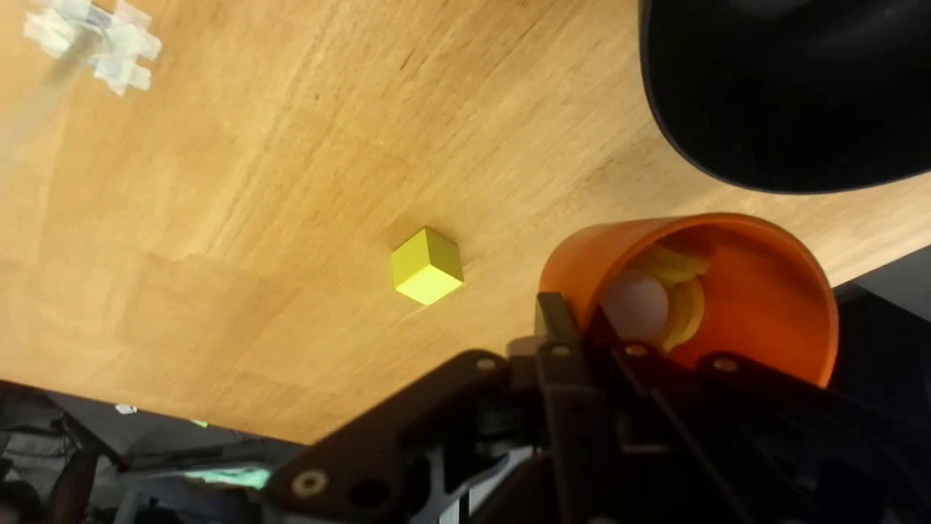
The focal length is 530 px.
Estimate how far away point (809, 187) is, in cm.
22.4
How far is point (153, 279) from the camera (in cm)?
37.5
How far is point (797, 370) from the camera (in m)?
0.17
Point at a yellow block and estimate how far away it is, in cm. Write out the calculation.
Pixel: (425, 259)
Edges: (397, 290), (456, 246)
Size in the image = √((456 − 397)² + (290 − 246)²) = 74 px
True size ≈ 4.7 cm
Distance = focal length × true size / size in the image = 530 × 4.7 / 74 = 33.7 cm
